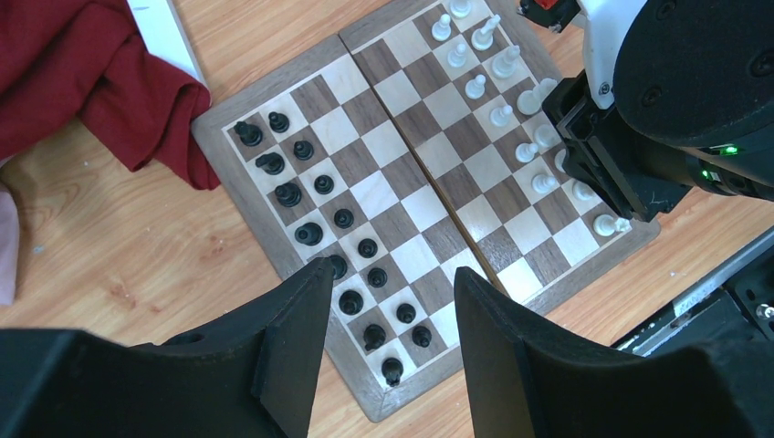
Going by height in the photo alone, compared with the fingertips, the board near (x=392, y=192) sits higher.
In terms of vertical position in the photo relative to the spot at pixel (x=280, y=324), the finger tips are further up.
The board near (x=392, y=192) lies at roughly 322 mm from the camera.
